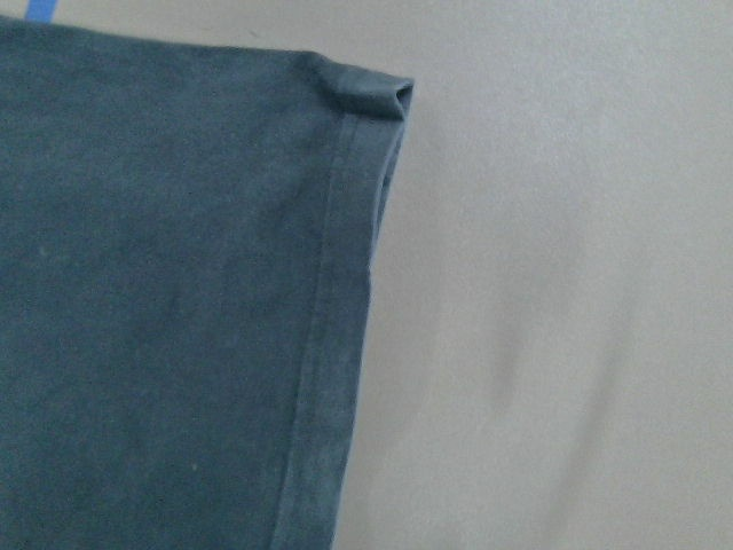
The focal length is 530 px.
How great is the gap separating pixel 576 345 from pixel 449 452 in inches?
2.42

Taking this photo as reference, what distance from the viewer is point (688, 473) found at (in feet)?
0.652

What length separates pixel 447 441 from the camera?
0.638 feet

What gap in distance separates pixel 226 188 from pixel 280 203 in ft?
0.064

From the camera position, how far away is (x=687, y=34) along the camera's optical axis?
0.198m

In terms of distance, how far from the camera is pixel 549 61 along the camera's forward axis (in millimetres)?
196

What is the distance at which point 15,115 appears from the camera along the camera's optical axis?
0.618 feet

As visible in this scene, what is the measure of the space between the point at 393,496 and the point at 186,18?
189 millimetres

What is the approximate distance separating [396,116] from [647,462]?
0.158 metres

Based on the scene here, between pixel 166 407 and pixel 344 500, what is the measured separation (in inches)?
2.81

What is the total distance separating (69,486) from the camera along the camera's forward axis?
183 millimetres

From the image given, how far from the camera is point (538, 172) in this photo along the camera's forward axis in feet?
0.644

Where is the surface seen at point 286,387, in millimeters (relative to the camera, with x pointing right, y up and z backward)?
(-28, -40, -184)

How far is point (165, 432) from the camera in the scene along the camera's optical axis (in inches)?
7.21

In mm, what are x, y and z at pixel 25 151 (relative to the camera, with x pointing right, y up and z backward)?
(-121, 43, -186)

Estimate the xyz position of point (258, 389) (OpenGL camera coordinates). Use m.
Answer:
(-0.038, -0.040, -0.184)

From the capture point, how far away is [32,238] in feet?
0.606

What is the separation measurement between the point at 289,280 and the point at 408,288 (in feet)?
0.142
